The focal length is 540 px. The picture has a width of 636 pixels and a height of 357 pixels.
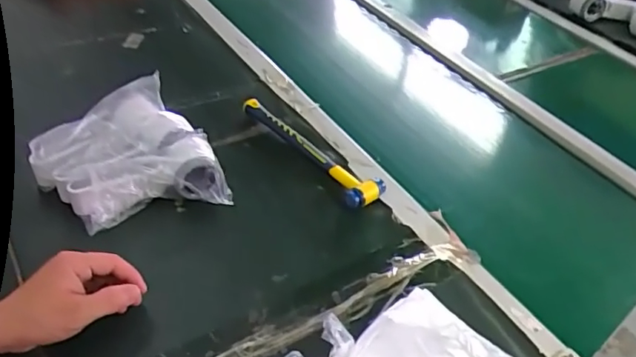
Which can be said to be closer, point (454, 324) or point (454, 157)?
point (454, 324)

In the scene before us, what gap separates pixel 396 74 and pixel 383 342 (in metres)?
2.438

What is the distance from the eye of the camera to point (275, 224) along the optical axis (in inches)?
25.18

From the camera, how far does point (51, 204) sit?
2.046 feet

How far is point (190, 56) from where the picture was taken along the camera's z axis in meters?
0.904

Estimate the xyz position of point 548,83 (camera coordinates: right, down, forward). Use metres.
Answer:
(0.644, -0.267, 1.517)

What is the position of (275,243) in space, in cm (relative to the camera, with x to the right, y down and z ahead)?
(-4.9, 7.4, 62.0)

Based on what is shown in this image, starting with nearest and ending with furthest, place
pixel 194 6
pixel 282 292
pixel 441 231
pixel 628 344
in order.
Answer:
pixel 628 344
pixel 282 292
pixel 441 231
pixel 194 6

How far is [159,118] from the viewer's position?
2.206 feet

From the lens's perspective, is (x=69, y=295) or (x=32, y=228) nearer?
(x=69, y=295)

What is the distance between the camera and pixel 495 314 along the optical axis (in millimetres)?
557

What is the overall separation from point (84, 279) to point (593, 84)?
1.420 meters

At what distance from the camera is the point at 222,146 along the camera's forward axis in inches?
29.00

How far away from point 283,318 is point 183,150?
0.227 m

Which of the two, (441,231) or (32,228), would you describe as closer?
(32,228)

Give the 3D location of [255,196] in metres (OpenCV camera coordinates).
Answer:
(-0.077, 0.022, 0.665)

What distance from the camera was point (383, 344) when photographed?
454 millimetres

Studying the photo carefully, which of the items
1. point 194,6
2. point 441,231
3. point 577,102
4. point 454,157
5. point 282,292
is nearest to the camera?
point 282,292

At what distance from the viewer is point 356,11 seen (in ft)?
8.241

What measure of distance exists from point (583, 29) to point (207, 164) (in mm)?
939

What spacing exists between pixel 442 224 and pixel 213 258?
282 millimetres

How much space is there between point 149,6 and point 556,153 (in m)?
0.765

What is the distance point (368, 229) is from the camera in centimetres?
64.6
